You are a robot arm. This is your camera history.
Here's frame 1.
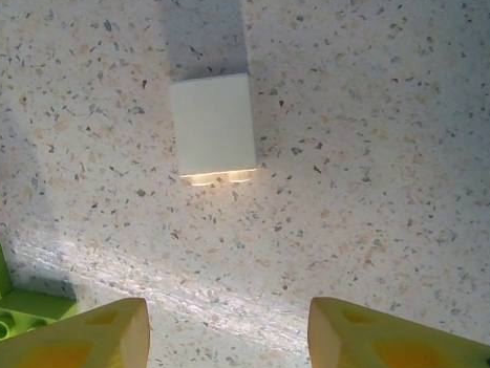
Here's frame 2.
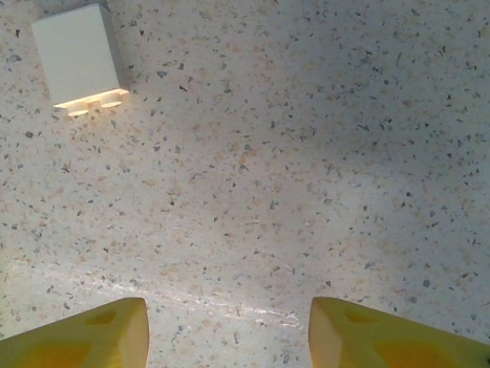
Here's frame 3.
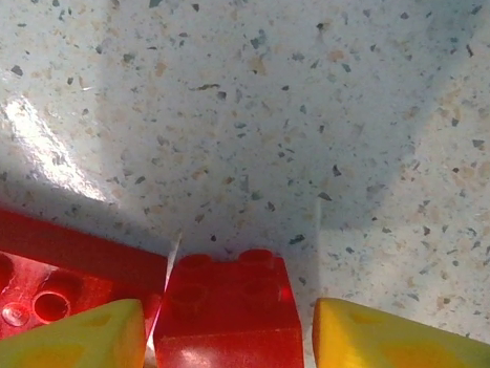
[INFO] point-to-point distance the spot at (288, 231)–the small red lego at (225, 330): 3.7 centimeters.
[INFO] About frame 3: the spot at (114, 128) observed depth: 10.5 centimeters.
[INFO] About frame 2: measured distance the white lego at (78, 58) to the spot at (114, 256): 9.5 centimeters.
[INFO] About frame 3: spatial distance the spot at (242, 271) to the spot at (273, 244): 1.4 centimeters.
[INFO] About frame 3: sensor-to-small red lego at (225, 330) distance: 8.6 centimeters.
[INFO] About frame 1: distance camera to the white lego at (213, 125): 16.1 centimeters.
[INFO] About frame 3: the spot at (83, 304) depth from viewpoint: 9.9 centimeters.
